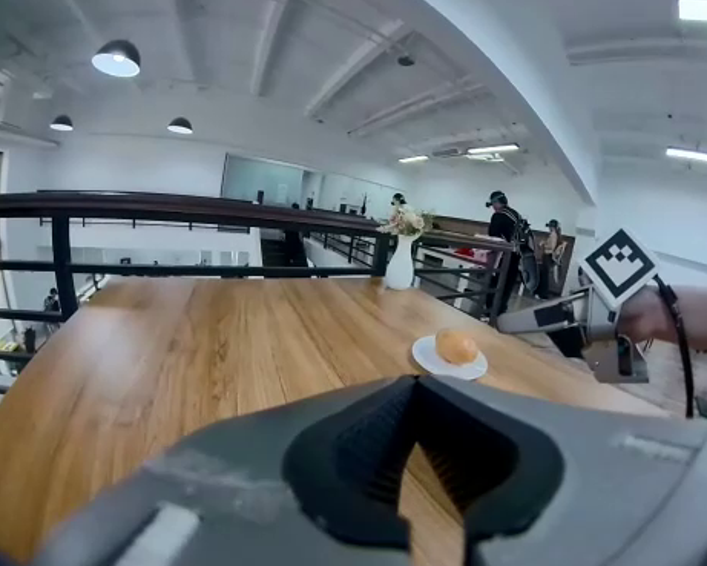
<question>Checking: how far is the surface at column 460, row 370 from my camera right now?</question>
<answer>Around 0.37m.</answer>
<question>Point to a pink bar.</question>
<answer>Not in view.</answer>
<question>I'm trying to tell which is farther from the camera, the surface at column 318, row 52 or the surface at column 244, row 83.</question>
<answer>The surface at column 244, row 83.</answer>
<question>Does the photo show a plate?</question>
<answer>Yep.</answer>
